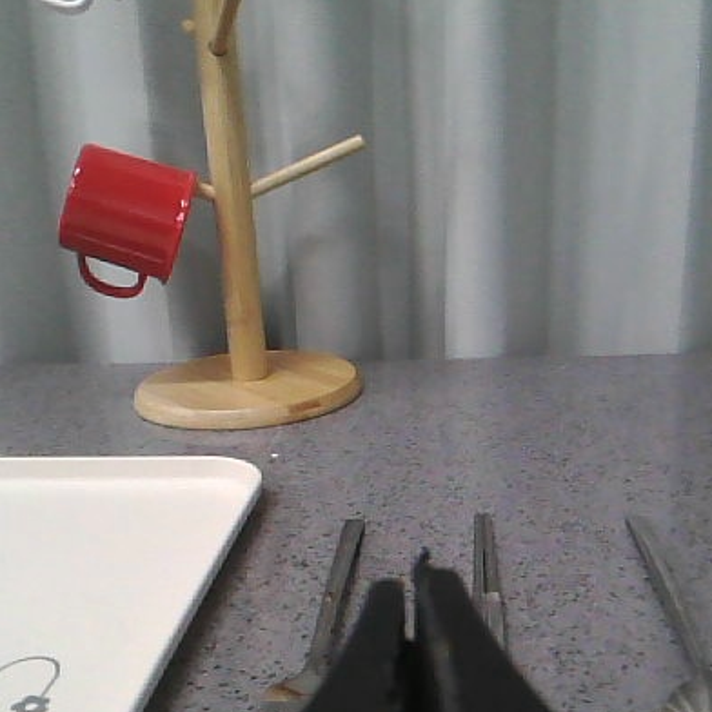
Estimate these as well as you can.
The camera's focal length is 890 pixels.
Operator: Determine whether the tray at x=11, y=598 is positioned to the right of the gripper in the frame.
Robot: no
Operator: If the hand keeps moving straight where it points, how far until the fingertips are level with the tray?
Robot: 21 cm
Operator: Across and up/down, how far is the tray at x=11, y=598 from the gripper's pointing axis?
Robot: 16 cm to the left, 13 cm down
